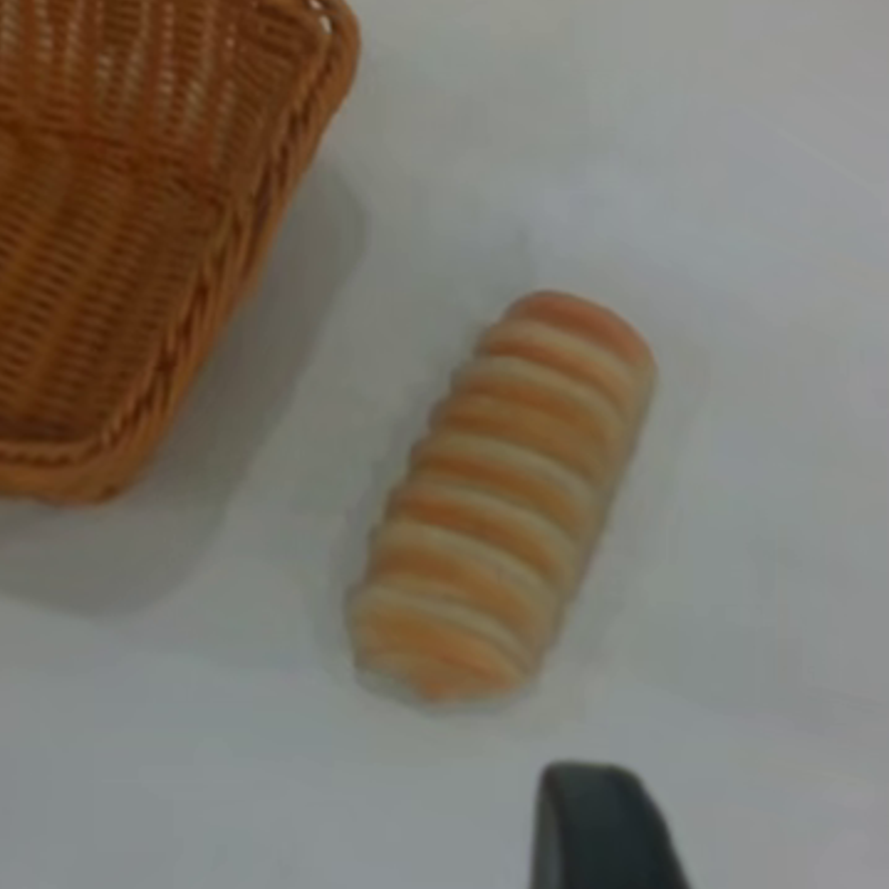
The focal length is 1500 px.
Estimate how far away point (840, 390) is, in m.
0.511
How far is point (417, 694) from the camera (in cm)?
46.5
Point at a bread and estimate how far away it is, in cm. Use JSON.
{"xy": [491, 523], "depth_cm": 44.9}
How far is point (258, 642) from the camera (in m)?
0.476
